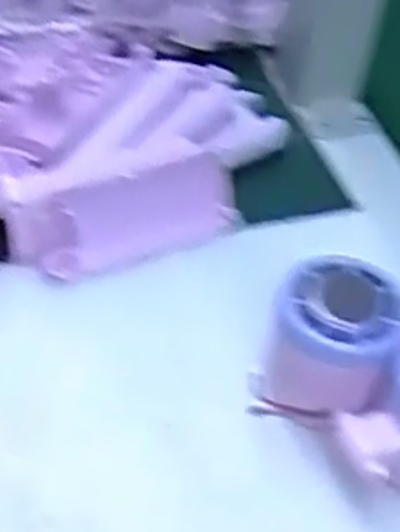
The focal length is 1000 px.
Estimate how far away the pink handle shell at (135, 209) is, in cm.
49.2
